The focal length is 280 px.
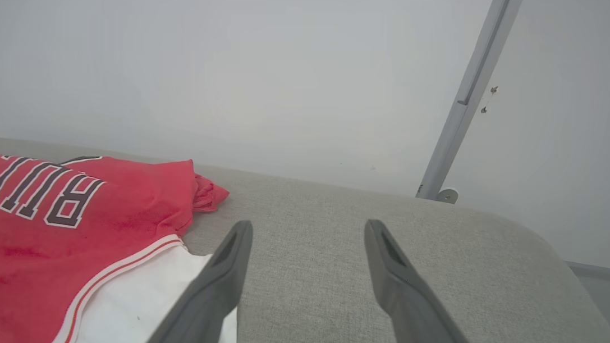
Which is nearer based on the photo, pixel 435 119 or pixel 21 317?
pixel 21 317

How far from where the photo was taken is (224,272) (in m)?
0.082

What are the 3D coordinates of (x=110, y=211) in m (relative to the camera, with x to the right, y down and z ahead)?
(-0.184, 0.038, 0.256)

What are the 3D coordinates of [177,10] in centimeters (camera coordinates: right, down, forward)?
(-22.0, -27.7, 47.6)

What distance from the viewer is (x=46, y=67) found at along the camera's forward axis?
1.787ft

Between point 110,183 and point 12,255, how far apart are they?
0.319 ft

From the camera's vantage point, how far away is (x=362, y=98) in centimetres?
53.1

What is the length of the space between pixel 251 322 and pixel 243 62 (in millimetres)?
442

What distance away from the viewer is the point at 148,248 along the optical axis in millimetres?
252

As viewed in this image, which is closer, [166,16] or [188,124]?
[166,16]

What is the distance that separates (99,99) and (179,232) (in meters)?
0.470

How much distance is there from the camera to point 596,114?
1.813ft

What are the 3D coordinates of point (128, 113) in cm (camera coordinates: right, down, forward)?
(-37.7, -12.5, 58.6)

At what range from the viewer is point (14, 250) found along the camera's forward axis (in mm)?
225

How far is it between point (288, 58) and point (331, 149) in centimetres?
20.0

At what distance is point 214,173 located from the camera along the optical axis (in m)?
0.405

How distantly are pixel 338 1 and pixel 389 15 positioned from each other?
3.35 inches

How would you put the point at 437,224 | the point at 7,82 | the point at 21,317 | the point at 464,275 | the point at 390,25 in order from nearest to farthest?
1. the point at 21,317
2. the point at 464,275
3. the point at 437,224
4. the point at 390,25
5. the point at 7,82

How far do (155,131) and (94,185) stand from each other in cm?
38.6

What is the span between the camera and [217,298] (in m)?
0.077

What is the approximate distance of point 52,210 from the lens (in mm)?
242

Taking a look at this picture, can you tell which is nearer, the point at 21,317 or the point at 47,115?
the point at 21,317

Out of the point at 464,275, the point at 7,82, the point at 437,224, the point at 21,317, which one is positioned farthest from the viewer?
the point at 7,82
